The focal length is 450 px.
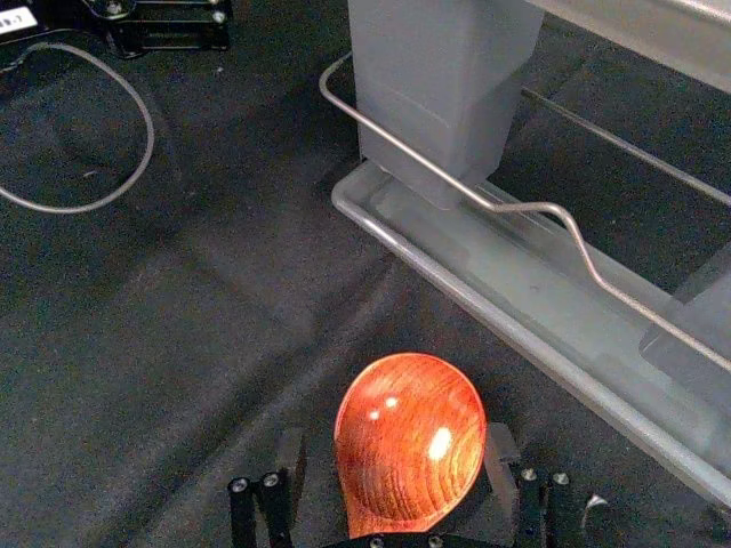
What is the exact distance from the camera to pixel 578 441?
0.200 m

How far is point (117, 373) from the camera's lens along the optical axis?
0.721 ft

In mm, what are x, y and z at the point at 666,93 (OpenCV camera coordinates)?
(205, -123, 302)

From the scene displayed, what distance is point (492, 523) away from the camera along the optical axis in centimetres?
18.5

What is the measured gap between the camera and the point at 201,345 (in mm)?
226

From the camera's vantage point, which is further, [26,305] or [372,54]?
[26,305]

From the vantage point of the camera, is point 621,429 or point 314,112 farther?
point 314,112

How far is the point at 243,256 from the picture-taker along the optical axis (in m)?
0.249

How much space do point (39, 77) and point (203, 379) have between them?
10.50 inches

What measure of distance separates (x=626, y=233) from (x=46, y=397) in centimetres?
31.6

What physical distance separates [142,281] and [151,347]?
40 millimetres

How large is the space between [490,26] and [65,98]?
304 millimetres

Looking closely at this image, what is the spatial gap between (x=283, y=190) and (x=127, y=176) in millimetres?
99

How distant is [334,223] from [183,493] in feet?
0.504

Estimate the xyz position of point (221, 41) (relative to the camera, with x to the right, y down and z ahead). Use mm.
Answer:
(-68, -110, 210)

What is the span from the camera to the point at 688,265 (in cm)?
24.2

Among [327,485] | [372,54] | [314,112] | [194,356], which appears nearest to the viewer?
[372,54]

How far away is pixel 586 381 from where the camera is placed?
196 mm

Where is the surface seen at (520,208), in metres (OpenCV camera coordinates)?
(0.051, -0.022, 0.148)

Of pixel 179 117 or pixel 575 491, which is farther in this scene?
pixel 179 117

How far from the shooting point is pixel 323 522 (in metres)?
0.189

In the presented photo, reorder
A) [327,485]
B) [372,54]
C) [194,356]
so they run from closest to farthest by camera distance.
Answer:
[372,54] < [327,485] < [194,356]

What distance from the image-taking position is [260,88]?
0.312 m
